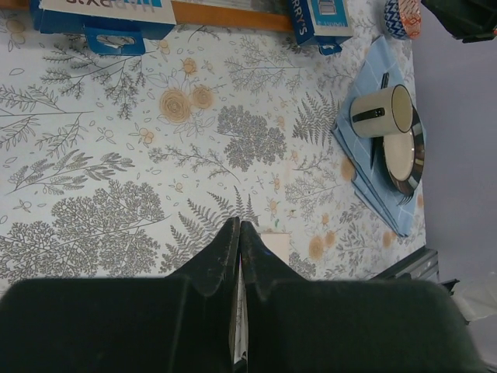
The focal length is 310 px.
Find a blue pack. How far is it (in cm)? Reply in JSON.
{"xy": [137, 19], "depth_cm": 26.4}
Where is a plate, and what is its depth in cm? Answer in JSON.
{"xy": [404, 148], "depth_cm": 73.0}
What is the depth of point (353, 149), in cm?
59.1
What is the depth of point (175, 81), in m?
0.356
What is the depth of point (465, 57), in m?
0.760
